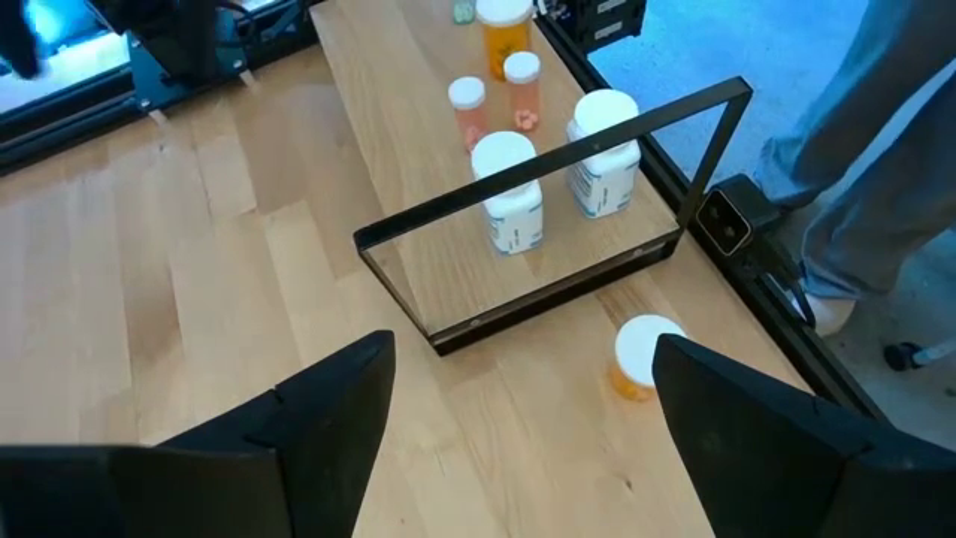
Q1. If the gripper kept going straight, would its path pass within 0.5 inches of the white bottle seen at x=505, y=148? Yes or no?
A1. No

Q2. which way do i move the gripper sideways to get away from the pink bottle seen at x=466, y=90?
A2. right

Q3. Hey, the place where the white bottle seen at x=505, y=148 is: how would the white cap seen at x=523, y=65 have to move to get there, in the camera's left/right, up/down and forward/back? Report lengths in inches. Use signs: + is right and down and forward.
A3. (-0.6, +3.0, -2.3)

